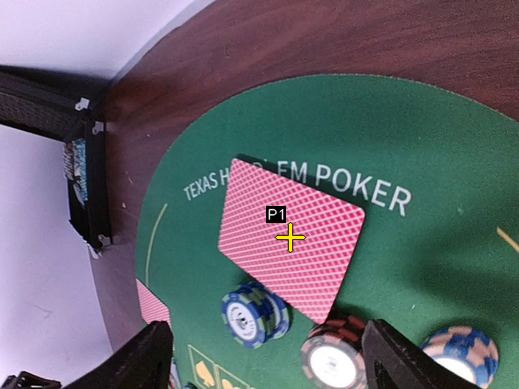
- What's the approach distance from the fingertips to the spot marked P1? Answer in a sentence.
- Along the tool axis, the spot marked P1 sits beyond the tool tip by 5.6 cm.
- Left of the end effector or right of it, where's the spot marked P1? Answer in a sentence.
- Relative to the gripper, the spot marked P1 is on the right.
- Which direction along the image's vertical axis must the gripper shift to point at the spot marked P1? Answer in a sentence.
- The gripper, to aim squarely at the spot marked P1, must move in the image up.
